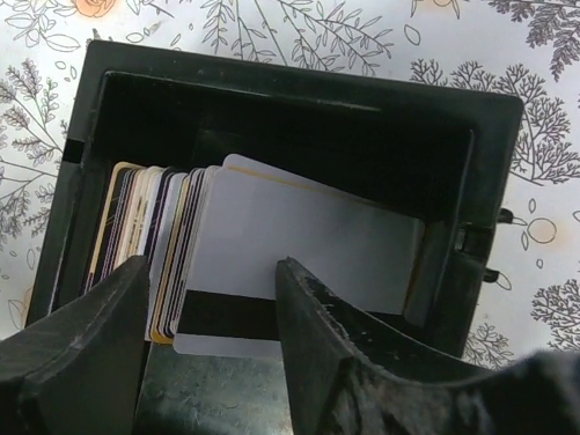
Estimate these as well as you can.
Is the point at (1, 367) or is the point at (242, 57) the farther one from the camera?

The point at (242, 57)

Tell me the distance between the camera and the point at (552, 249). [centimetres]

About 19.4 cm

What distance separates the point at (242, 57) from the point at (1, 367) in centimetres?

About 17.9 cm

How far away does the point at (44, 48) sit from the point where this was shot in centimetres?

About 23.4 cm

